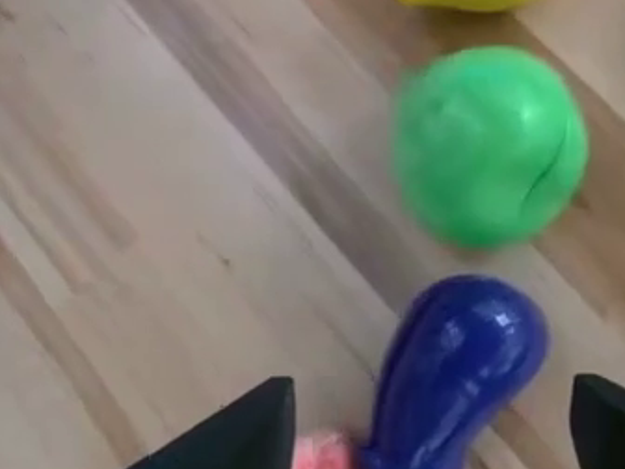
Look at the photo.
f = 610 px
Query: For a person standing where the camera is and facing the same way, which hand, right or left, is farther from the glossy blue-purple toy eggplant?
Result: left
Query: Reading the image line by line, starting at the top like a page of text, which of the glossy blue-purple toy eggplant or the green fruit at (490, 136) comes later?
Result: the glossy blue-purple toy eggplant
